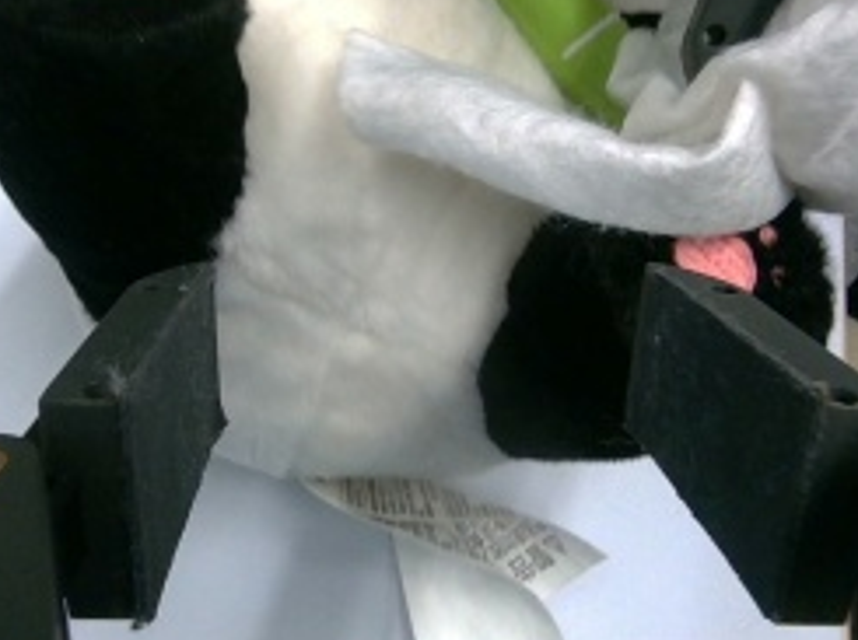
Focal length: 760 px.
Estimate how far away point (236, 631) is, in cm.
18.7
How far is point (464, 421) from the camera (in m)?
0.150
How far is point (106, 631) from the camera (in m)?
0.184
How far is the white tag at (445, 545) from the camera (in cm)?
19.3
